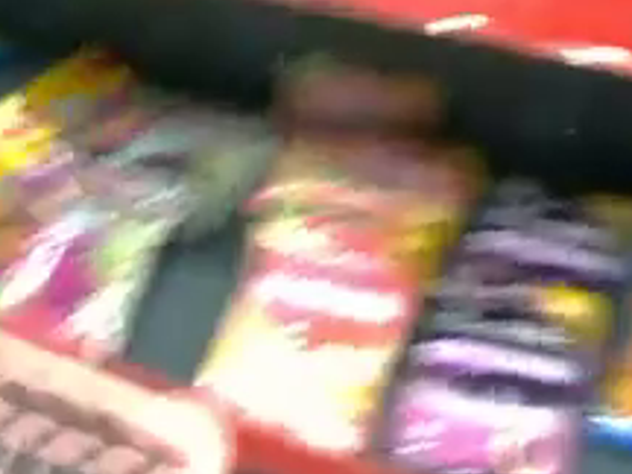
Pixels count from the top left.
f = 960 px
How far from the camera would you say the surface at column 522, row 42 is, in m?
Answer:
Estimated at 0.302 metres.
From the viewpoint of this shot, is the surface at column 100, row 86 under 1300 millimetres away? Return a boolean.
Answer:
true
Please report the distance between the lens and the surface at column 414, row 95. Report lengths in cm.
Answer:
Around 75.1 centimetres.
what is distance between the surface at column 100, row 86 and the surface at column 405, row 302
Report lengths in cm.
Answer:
It's about 33.0 centimetres.
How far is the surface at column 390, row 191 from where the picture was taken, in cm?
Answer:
The camera is 70.6 centimetres from the surface at column 390, row 191.
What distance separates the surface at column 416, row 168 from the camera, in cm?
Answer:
It's roughly 72.5 centimetres from the lens.
